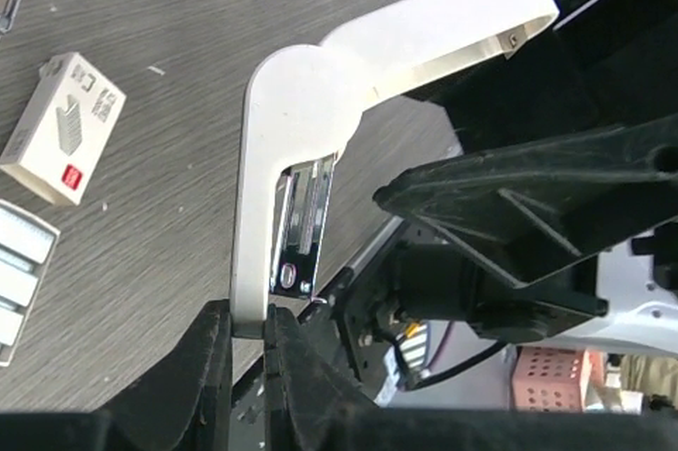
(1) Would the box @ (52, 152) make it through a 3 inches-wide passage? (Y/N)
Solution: Y
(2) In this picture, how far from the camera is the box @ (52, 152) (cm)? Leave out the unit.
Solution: 23.5
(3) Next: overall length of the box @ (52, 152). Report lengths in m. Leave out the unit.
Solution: 0.057
